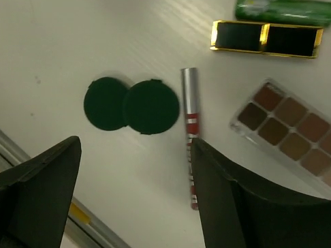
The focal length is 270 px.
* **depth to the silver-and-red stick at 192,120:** 236 millimetres
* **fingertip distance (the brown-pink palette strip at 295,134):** 145 millimetres
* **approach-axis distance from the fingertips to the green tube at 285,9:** 97 millimetres
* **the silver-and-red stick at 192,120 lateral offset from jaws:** 47 millimetres to the right
